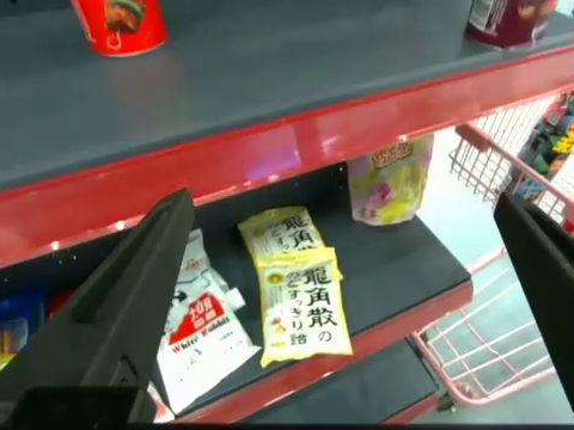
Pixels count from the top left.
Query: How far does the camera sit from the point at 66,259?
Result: approximately 64.6 cm
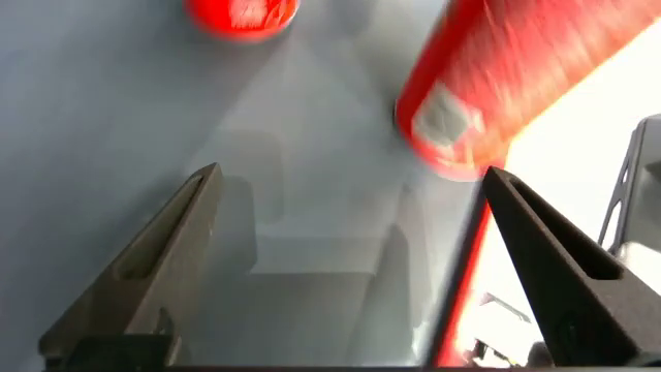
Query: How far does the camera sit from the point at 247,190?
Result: approximately 15.9 cm
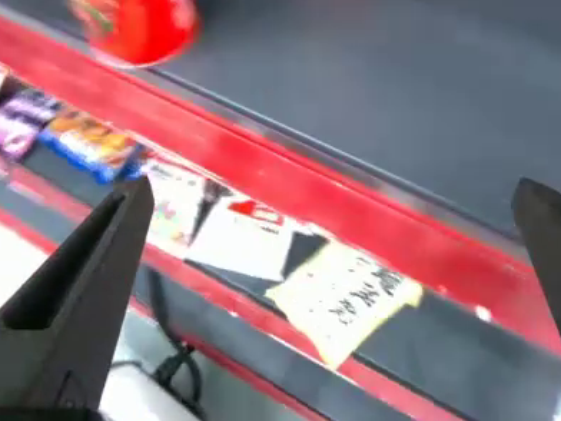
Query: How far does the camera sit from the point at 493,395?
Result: approximately 56.2 cm
